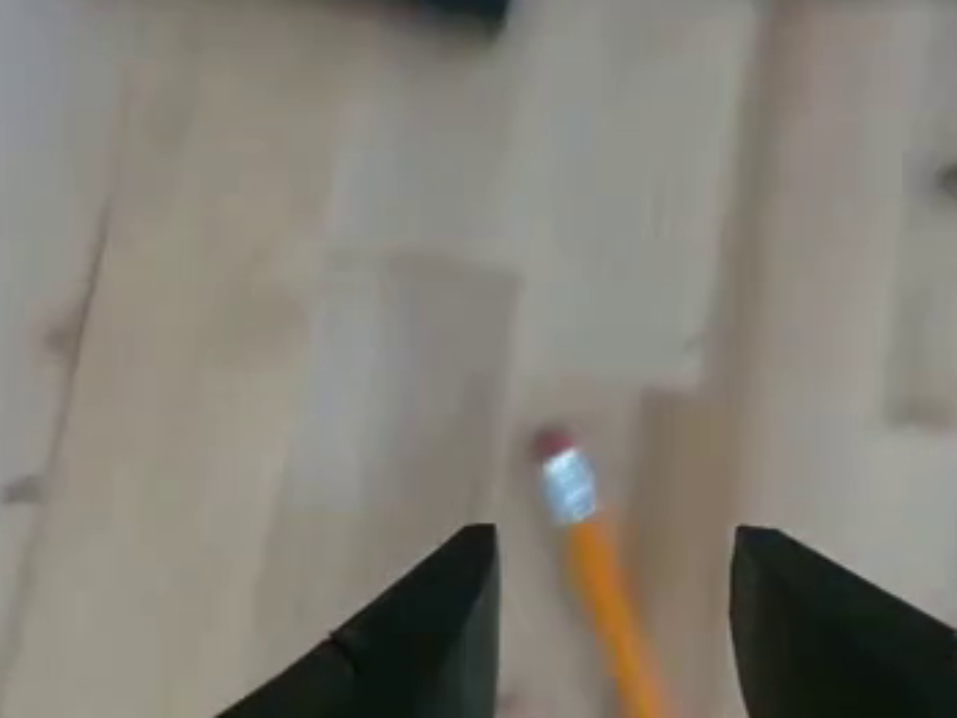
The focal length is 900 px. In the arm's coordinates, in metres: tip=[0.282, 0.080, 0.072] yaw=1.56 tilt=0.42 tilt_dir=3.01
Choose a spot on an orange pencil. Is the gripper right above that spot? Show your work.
Orange pencil: at (618, 648)
Going straight down, the gripper lands at: (575, 526)
Gap right in the picture: about 0.010 m
Gap up in the picture: about -0.027 m
Picture right, in the arm's axes = (cos(yaw), sin(yaw)) = (cos(1.56), sin(1.56)) = (0.011, 1.000)
Picture up, in the arm's axes = (-sin(yaw), cos(yaw)) = (-1.000, 0.011)
Move = gap right * picture right + gap up * picture up = 0.010 * (0.011, 1.000) + (-0.027) * (-1.000, 0.011) = (0.027, 0.010) m
New position = tip + move = (0.282, 0.080) + (0.027, 0.010) = (0.309, 0.090) m
Distance to move = sqrt(0.027^2 + 0.010^2) = 0.029 m
Lined up (within 0.02 m)? 0.029 >= 0.02, so no
